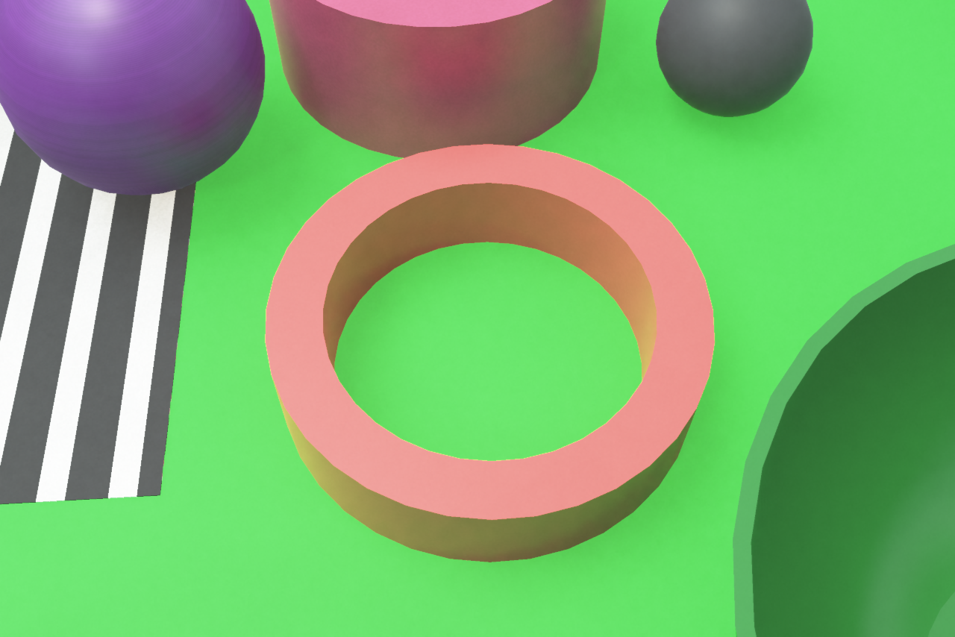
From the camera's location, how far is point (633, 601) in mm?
223

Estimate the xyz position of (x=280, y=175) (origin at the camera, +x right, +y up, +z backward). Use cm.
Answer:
(-5.5, 4.0, -28.9)

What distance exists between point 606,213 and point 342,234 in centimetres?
6.4

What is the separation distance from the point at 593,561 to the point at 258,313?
104 mm

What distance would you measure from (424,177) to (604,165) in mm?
61

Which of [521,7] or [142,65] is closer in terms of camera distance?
[142,65]

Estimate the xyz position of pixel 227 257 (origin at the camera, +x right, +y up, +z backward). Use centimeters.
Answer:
(-6.6, 1.6, -27.3)

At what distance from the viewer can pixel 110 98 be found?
235mm

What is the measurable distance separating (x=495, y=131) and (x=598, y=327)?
6.5 cm

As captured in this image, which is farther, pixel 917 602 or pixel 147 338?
pixel 147 338

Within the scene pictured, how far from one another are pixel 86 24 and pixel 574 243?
0.126m

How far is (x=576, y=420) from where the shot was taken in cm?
24.7

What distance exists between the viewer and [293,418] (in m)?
0.220

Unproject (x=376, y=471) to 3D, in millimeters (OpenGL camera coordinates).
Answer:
(-21, -31, -213)

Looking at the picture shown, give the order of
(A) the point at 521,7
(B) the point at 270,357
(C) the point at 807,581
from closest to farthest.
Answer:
(C) the point at 807,581 < (B) the point at 270,357 < (A) the point at 521,7

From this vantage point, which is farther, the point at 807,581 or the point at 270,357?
the point at 270,357

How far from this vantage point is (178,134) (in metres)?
0.246

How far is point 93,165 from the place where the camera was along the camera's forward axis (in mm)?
248

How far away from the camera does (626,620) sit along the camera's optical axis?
220 millimetres

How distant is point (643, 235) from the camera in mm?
248

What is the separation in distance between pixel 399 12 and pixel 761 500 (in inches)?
5.81

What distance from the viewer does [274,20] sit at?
29.2 centimetres

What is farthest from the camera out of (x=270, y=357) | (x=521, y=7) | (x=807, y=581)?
(x=521, y=7)
